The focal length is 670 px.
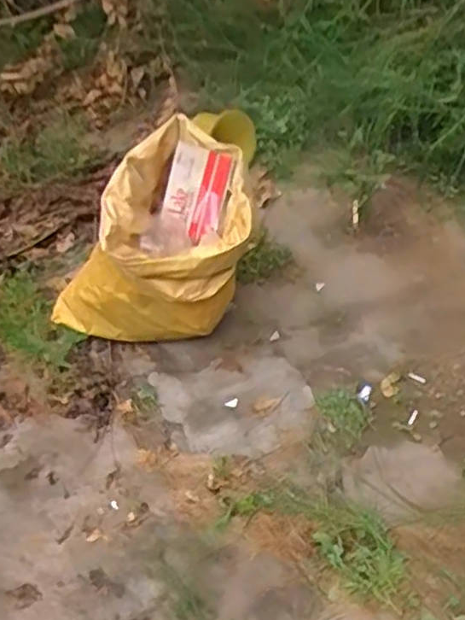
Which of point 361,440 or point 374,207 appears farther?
point 374,207

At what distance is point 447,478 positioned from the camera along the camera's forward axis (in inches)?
64.79

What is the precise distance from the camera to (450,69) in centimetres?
232.2

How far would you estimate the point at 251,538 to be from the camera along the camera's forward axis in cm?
152.1

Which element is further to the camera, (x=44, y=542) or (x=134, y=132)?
(x=134, y=132)

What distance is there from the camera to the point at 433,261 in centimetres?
214.7

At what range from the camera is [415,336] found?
1949 mm

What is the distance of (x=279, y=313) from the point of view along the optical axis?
2.02 meters

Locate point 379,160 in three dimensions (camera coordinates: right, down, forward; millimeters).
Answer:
(436, -433, 2058)

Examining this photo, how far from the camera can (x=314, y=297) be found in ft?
6.81

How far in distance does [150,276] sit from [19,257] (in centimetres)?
74.2

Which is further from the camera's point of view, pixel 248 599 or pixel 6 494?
pixel 6 494

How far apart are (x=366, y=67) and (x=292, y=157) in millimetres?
426

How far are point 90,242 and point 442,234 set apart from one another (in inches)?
44.64

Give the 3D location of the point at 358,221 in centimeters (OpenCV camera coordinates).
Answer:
(41.6, -28.3, 225.6)

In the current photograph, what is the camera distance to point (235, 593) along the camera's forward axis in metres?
1.44

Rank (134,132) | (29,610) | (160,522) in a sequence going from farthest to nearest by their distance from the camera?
(134,132) → (160,522) → (29,610)

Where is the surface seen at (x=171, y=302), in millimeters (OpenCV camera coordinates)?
(-152, -14, 1688)

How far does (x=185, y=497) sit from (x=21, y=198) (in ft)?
3.77

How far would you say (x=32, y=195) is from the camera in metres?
2.21

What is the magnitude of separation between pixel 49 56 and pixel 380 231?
1.41 meters

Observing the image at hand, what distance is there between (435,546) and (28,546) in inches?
37.94

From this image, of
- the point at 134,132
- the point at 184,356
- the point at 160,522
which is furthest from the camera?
the point at 134,132
